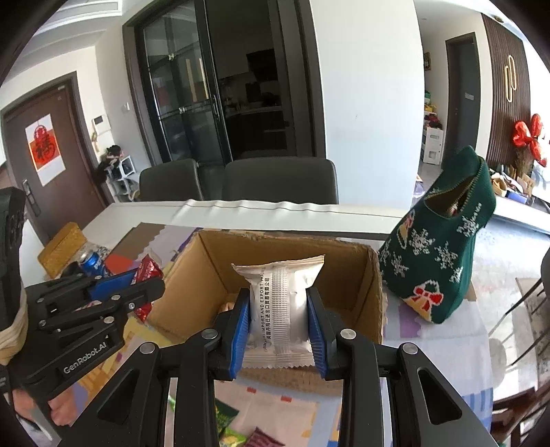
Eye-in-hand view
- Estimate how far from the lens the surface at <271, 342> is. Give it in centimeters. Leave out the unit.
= 10
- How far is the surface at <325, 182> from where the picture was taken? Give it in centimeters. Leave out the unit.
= 59
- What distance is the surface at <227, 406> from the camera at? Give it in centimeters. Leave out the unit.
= 22
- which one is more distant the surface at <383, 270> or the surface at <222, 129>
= surface at <222, 129>
